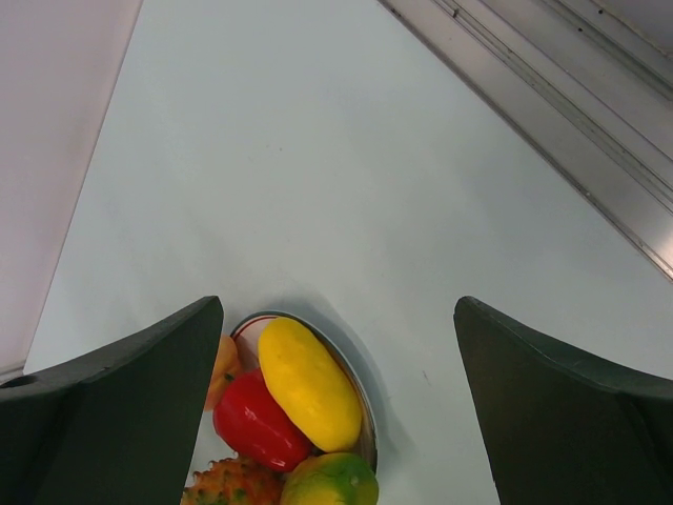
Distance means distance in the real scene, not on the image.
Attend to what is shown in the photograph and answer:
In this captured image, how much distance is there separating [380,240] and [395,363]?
9.9cm

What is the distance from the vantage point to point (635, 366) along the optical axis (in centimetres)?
23.3

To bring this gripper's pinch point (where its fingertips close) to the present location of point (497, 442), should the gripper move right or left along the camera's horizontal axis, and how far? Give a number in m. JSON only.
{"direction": "right", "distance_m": 0.044}

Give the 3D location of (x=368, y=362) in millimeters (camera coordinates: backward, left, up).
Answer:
(-346, -23, -90)

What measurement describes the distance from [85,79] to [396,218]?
0.501m

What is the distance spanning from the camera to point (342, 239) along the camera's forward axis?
34.8 cm

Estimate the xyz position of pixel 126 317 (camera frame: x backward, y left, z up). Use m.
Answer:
(-0.610, 0.320, -0.092)

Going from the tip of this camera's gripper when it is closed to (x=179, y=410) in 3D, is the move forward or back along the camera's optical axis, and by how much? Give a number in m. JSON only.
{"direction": "back", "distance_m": 0.039}

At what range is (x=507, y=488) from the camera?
105 mm

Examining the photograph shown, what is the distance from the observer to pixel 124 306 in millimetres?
610

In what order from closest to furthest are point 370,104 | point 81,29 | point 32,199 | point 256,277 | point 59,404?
point 59,404
point 370,104
point 256,277
point 81,29
point 32,199

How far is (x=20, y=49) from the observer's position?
0.484 meters

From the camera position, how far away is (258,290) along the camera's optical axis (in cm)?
42.0

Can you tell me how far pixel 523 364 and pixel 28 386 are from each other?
0.099m

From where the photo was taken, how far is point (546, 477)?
0.277ft

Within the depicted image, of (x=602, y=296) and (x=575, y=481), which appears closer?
(x=575, y=481)

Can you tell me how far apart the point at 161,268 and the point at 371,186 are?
1.106 ft

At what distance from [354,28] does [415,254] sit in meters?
0.181

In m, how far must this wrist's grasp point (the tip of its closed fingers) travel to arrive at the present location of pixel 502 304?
0.166

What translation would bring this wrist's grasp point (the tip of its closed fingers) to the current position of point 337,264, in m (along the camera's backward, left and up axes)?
(-0.205, 0.002, 0.009)

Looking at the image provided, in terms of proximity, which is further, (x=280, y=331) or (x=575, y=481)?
(x=280, y=331)

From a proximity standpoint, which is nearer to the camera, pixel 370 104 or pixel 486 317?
pixel 486 317

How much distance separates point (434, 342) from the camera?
12.10 inches

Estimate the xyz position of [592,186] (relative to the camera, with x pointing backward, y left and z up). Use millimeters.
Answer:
(-241, -148, 41)

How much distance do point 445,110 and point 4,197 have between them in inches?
26.68

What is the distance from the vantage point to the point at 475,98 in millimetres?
269

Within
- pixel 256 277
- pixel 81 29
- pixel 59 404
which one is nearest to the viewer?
pixel 59 404
